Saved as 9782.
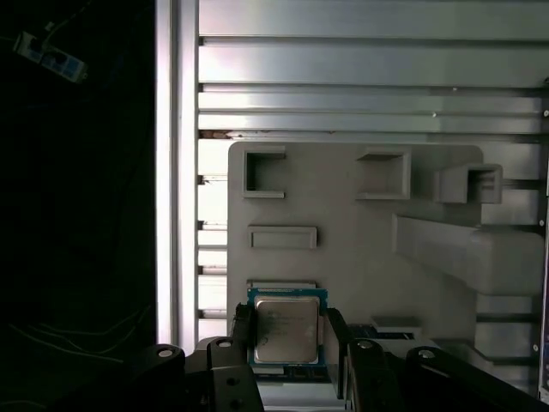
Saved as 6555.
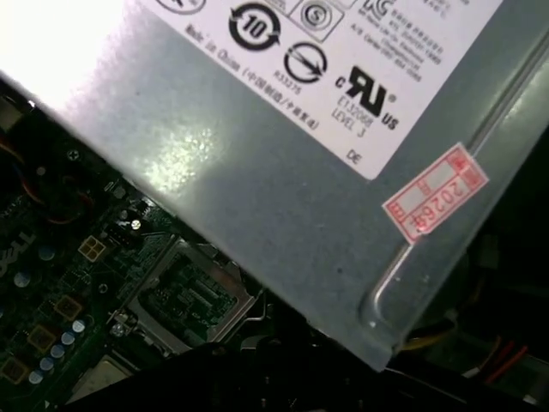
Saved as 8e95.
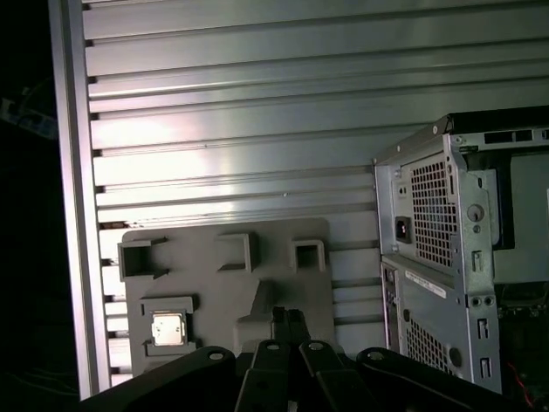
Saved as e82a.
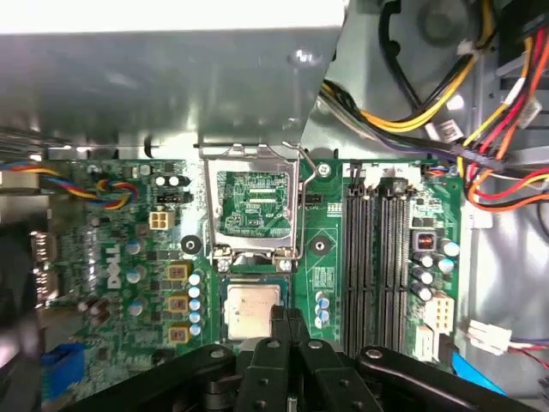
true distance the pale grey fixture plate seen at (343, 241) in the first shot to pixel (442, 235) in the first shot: 0.10 m
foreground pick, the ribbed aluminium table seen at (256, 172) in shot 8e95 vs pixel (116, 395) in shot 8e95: Pixel (116, 395) in shot 8e95
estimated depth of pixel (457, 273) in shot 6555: 0.21 m
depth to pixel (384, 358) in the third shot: 0.11 m
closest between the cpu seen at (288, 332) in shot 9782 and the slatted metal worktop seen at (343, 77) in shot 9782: The cpu
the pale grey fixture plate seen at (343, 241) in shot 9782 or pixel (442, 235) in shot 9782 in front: Pixel (442, 235) in shot 9782
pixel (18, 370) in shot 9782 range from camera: 1.18 m
